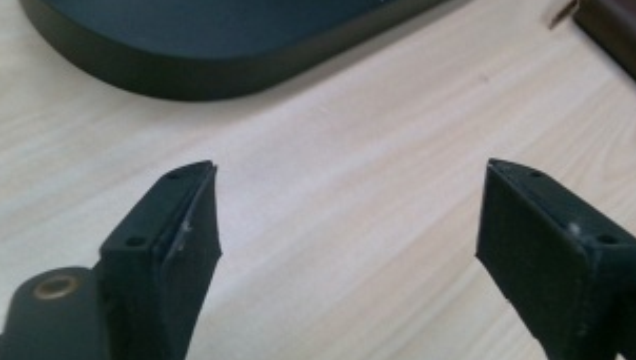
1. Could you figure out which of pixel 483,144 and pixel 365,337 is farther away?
pixel 483,144
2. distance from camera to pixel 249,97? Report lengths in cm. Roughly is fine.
20
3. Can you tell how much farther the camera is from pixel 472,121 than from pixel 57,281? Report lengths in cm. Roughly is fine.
17
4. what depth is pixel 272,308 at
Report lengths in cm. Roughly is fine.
16
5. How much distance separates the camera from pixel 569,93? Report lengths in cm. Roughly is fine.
26
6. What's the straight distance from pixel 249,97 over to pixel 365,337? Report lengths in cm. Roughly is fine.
11
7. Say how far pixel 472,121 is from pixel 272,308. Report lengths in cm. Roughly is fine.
14
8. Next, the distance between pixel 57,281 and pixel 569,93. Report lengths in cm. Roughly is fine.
28
